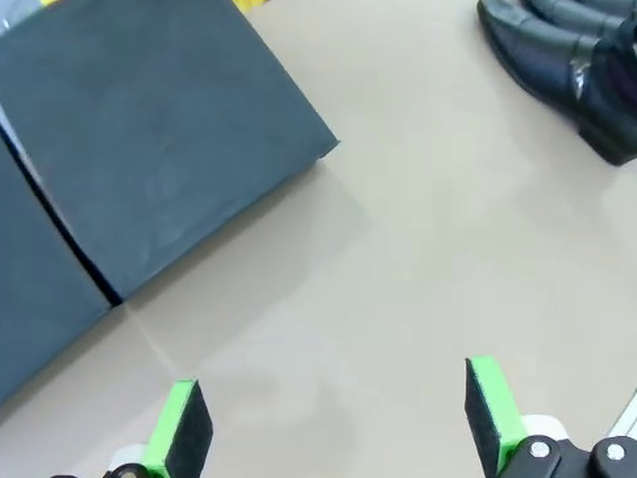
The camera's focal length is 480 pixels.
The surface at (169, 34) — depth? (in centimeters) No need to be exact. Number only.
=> 36
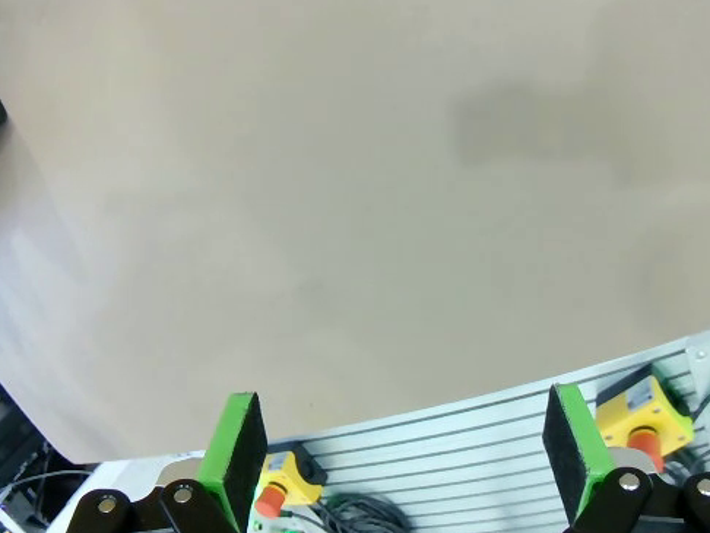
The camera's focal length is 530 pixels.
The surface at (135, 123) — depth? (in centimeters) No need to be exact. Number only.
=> 36
